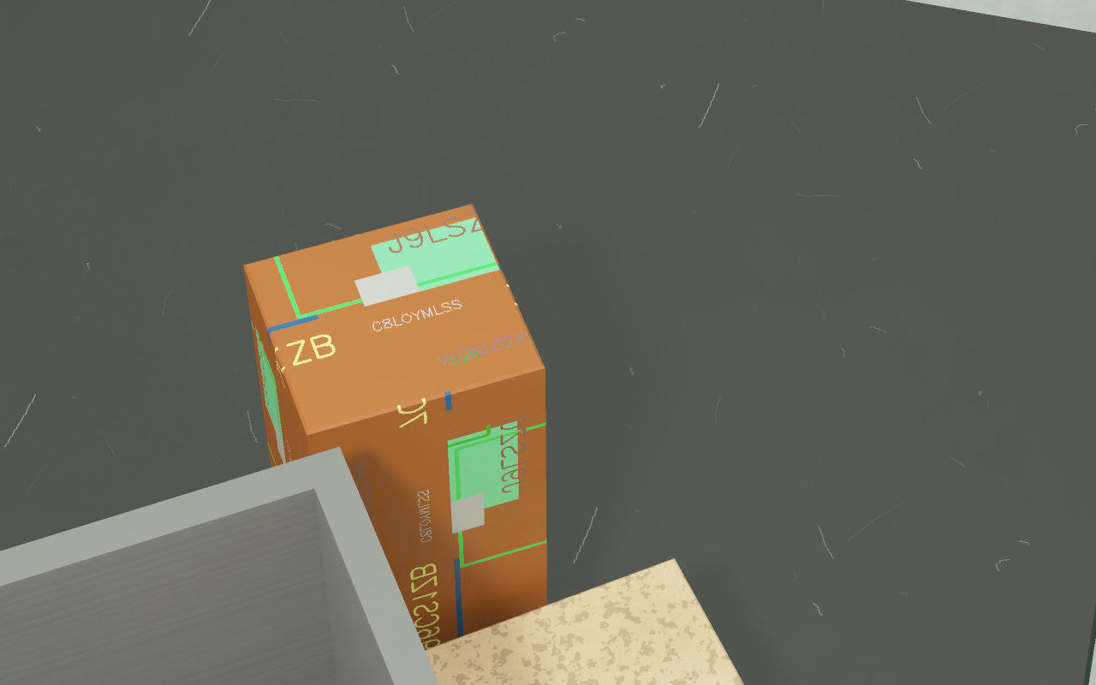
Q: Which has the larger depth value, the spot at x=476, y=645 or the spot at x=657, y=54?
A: The spot at x=657, y=54.
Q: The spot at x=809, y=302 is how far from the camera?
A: Approximately 1105 millimetres.
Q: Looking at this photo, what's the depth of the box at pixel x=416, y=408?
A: Approximately 827 millimetres.
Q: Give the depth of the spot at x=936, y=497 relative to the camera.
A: Approximately 1049 millimetres.
